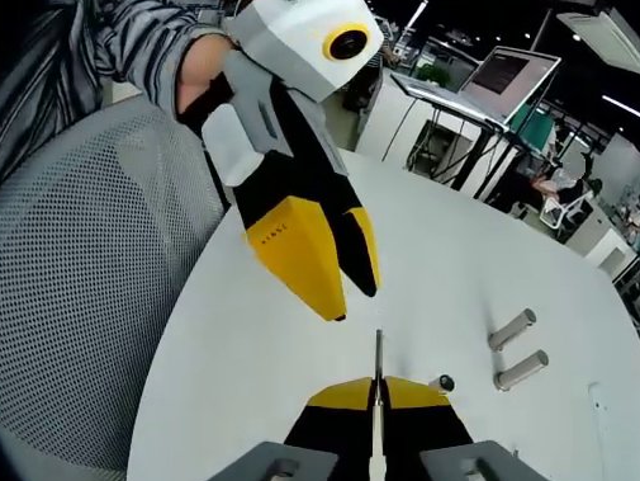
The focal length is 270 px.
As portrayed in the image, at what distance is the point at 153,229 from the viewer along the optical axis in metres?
0.23

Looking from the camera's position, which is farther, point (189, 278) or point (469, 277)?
point (469, 277)

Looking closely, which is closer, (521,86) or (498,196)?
(521,86)

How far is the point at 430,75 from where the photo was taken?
2.82 m

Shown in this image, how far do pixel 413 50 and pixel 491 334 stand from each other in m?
4.59

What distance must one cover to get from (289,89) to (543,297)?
488 millimetres

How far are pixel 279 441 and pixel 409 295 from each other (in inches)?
8.02

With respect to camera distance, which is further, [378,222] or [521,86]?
[521,86]

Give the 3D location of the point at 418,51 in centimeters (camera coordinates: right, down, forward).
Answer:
(140.8, -307.7, 331.3)

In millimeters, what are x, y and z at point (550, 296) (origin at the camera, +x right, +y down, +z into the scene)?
(419, 97, 351)

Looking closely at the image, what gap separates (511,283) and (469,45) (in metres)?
5.05

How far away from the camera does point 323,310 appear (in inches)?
4.16

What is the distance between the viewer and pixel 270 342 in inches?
8.30

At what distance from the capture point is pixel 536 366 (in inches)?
6.78

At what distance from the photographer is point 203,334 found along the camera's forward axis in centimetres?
20.0

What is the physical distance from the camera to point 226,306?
0.738 ft

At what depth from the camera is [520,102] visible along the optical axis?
0.42 m
